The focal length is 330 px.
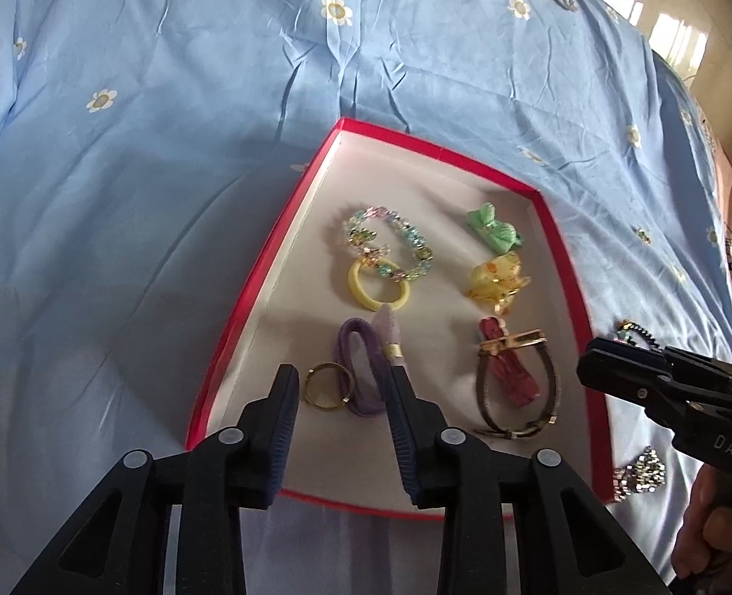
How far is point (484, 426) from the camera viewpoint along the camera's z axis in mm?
155

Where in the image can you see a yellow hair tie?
[377, 285]

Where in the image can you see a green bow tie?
[491,226]

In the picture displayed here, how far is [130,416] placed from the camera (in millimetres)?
112

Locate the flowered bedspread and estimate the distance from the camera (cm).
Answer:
[143, 155], 22.8 cm

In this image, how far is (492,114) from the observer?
398mm

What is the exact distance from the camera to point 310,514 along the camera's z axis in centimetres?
11.4

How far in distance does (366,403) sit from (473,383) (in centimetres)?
6.6

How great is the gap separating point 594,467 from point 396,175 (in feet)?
0.889

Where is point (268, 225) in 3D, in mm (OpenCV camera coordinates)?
(-60, -45, 194)

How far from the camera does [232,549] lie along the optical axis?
0.044 m

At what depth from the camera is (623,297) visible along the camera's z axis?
0.265 metres

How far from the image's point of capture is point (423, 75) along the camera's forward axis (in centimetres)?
36.9

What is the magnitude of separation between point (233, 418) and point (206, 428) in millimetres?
23

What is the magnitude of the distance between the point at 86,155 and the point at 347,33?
340 millimetres

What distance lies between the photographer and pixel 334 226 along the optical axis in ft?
0.705

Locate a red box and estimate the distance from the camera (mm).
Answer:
(271, 256), 163 mm

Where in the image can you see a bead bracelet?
(387, 242)

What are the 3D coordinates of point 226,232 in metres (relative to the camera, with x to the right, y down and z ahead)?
(-0.084, -0.039, 0.181)

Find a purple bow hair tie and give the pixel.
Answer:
[361,367]

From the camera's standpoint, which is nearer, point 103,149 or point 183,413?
point 183,413

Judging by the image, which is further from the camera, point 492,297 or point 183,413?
point 492,297

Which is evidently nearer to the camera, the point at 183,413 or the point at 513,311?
the point at 183,413
